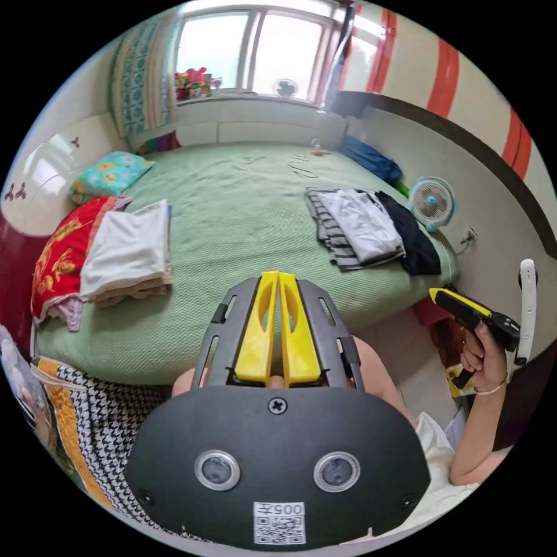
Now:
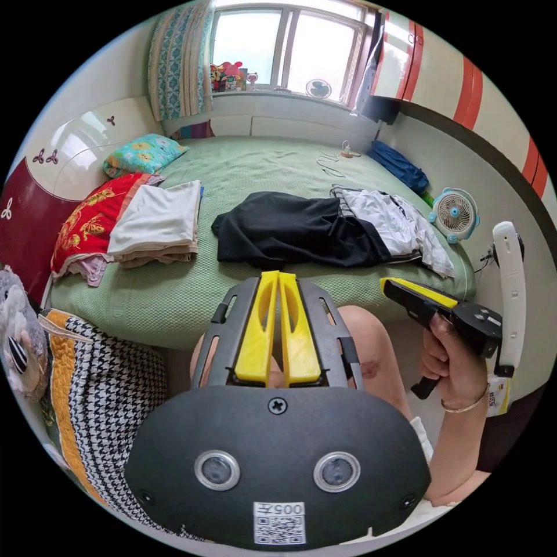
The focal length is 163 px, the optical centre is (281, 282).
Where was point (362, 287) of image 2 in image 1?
[349, 293]
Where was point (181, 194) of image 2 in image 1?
[149, 217]
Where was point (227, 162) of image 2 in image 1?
[195, 174]
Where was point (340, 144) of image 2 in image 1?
[309, 143]
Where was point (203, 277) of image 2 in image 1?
[182, 309]
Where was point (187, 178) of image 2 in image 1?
[154, 197]
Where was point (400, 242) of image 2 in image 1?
[383, 242]
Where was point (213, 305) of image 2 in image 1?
[198, 338]
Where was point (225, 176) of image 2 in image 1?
[194, 190]
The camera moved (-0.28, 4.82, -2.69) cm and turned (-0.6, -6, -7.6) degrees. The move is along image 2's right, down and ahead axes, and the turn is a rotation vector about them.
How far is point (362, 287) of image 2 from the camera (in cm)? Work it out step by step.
In image 1: (349, 293)
Lens distortion: too large to triangulate
Depth ~ 46.4 cm
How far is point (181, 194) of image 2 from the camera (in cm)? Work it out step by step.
In image 1: (149, 217)
Lens distortion: too large to triangulate
Depth ~ 50.1 cm
